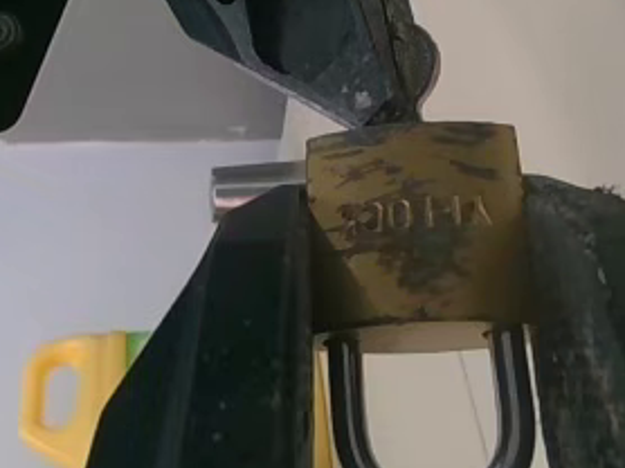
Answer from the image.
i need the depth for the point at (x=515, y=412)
0.094 meters.
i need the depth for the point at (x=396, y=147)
0.099 meters.
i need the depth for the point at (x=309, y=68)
0.109 meters.
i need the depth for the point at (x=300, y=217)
0.092 meters.
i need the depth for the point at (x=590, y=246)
0.078 meters.
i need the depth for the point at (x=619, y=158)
0.236 meters.
